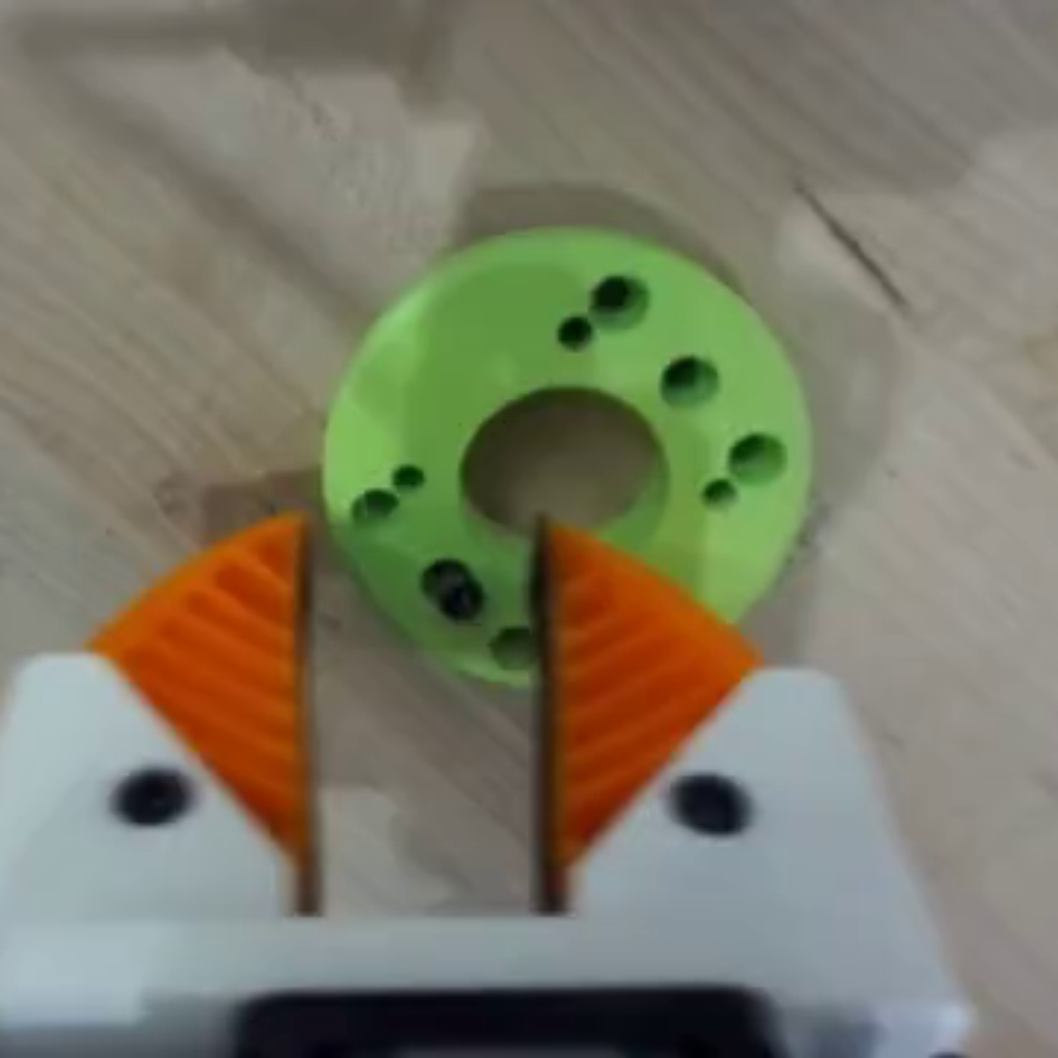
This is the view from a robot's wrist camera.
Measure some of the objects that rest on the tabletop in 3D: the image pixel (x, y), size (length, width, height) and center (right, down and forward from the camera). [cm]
green ring disc: [509, 318], [8.5, 7.9, 2.0], [0.5, -1.6, 20.5] cm

